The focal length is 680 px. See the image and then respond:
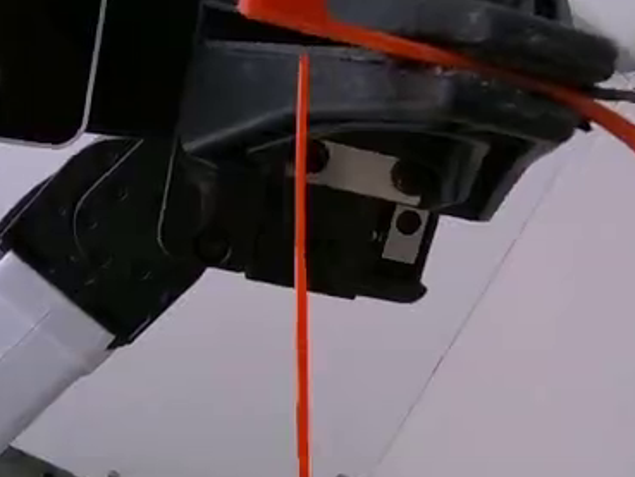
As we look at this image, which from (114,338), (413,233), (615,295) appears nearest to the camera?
(413,233)

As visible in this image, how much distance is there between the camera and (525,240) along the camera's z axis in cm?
84.2

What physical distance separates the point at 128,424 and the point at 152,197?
2.260 ft

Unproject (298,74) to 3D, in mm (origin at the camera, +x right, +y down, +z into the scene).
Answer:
(-3, -22, 93)

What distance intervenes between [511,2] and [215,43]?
2.03 inches

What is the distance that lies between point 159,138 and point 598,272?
61.3cm

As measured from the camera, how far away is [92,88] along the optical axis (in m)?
0.13

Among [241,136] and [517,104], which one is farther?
[241,136]

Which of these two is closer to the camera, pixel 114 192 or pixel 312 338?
pixel 114 192

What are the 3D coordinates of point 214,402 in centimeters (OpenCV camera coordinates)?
(-13.1, 20.8, 84.0)

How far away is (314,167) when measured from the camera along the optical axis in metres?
0.14

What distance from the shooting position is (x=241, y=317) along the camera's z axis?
831 millimetres

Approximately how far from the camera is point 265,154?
0.12 meters

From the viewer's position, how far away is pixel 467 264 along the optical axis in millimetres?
853

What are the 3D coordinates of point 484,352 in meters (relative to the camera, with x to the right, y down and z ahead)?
(0.195, 0.134, 0.787)

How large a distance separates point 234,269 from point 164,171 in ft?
0.26

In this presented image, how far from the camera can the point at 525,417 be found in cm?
65.3

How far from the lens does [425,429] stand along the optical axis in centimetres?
80.8

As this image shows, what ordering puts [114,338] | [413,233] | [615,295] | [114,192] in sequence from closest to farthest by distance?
[413,233]
[114,192]
[114,338]
[615,295]

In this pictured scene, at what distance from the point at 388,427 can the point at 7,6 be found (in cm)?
81.5

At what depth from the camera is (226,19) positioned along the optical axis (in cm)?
12.3

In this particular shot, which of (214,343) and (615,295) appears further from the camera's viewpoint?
(214,343)

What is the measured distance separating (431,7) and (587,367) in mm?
608
